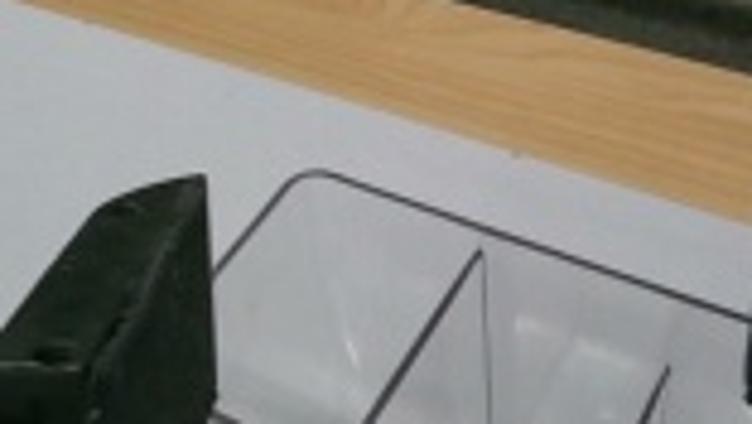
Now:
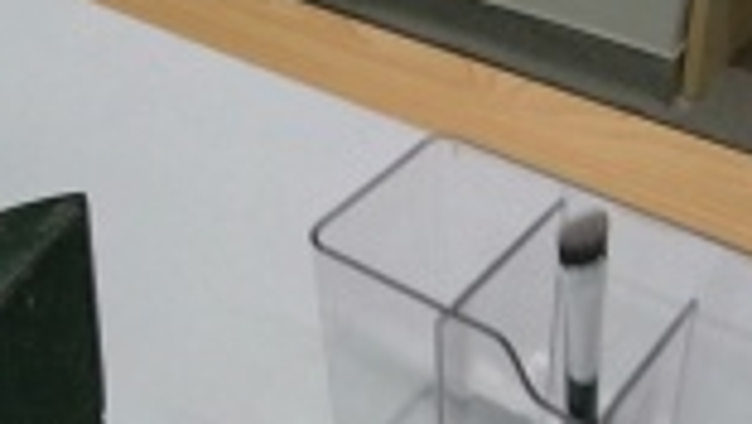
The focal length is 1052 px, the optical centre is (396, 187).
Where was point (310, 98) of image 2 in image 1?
[165, 60]
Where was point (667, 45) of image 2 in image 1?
out of view
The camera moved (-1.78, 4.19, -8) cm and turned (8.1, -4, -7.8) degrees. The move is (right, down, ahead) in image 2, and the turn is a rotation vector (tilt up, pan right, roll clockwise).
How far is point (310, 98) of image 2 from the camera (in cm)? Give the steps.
In image 1: (165, 60)
Lens distortion: small
Without the rotation = (165, 60) rotated by (-8.1, 4, 7.8) degrees = (251, 185)
Parallax in y = 185 - 98 = 87 px
Pixels from centre = 185 - 187 = -2 px
Depth = (focal length · move down - pixels from centre · move ahead) / parallax = (1052 · 4.19 - (-2) · (-8)) / 87 = (4407.88 - 16) / 87 = 4391.88 / 87 = 50.5 cm
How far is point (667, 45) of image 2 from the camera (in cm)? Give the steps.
In image 1: out of view, so can't triangulate
Estimated depth ≈ 160.6 cm
